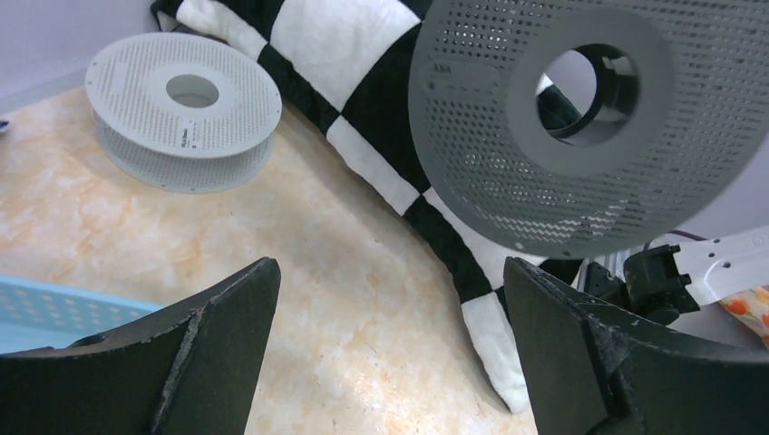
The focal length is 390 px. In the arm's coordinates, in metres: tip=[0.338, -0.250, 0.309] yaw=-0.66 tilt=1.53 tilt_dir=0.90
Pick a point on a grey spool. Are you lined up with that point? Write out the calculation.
Grey spool: at (575, 192)
Spot straight below the gripper: (283, 416)
Error right in the picture ≈ 0.114 m
Error up in the picture ≈ 0.075 m
Picture right, in the arm's axes = (cos(yaw), sin(yaw)) = (cos(-0.66), sin(-0.66)) = (0.790, -0.613)
Picture up, in the arm's axes = (-sin(yaw), cos(yaw)) = (0.613, 0.790)
Move = error right × picture right + error up × picture up = 0.114 × (0.790, -0.613) + 0.075 × (0.613, 0.790) = (0.136, -0.011) m
New position = tip + move = (0.338, -0.250) + (0.136, -0.011) = (0.474, -0.261) m
Length of the move = √(0.136² + (-0.011)²) = 0.136 m
Lined up (within 0.02 m)? 0.136 ≥ 0.02, so no
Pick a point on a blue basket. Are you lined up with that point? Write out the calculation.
Blue basket: at (52, 314)
Spot straight below the gripper: (283, 416)
Error right in the picture ≈ -0.195 m
Error up in the picture ≈ 0.050 m
Picture right, in the arm's axes = (cos(yaw), sin(yaw)) = (cos(-0.66), sin(-0.66)) = (0.790, -0.613)
Picture up, in the arm's axes = (-sin(yaw), cos(yaw)) = (0.613, 0.790)
Move = error right × picture right + error up × picture up = -0.195 × (0.790, -0.613) + 0.050 × (0.613, 0.790) = (-0.123, 0.159) m
New position = tip + move = (0.338, -0.250) + (-0.123, 0.159) = (0.215, -0.091) m
Length of the move = √((-0.123)² + 0.159²) = 0.201 m
Lined up (within 0.02 m)? 0.201 ≥ 0.02, so no
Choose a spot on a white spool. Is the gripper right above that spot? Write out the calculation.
White spool: at (185, 99)
Spot straight below the gripper: (283, 416)
Error right in the picture ≈ -0.177 m
Error up in the picture ≈ 0.317 m
Picture right, in the arm's axes = (cos(yaw), sin(yaw)) = (cos(-0.66), sin(-0.66)) = (0.790, -0.613)
Picture up, in the arm's axes = (-sin(yaw), cos(yaw)) = (0.613, 0.790)
Move = error right × picture right + error up × picture up = -0.177 × (0.790, -0.613) + 0.317 × (0.613, 0.790) = (0.054, 0.359) m
New position = tip + move = (0.338, -0.250) + (0.054, 0.359) = (0.392, 0.109) m
Length of the move = √(0.054² + 0.359²) = 0.363 m
Lined up (within 0.02 m)? 0.363 ≥ 0.02, so no
